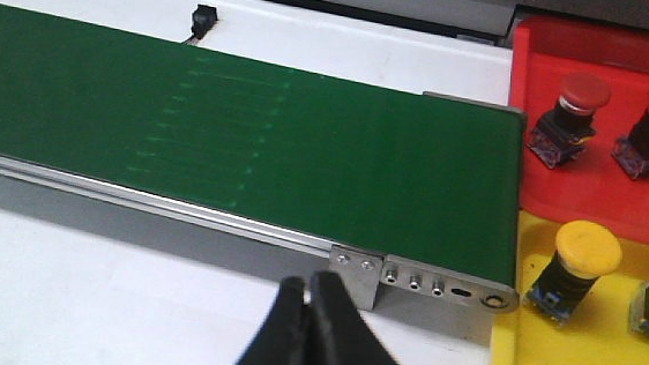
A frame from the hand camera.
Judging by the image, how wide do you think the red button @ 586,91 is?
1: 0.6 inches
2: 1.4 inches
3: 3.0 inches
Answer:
2
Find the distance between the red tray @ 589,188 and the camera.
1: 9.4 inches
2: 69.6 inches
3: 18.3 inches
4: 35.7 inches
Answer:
3
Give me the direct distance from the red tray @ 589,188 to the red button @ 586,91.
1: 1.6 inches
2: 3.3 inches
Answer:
2
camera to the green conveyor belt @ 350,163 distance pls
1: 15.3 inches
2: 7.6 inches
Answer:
1
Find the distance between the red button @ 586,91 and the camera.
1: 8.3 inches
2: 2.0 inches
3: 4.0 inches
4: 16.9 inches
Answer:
4
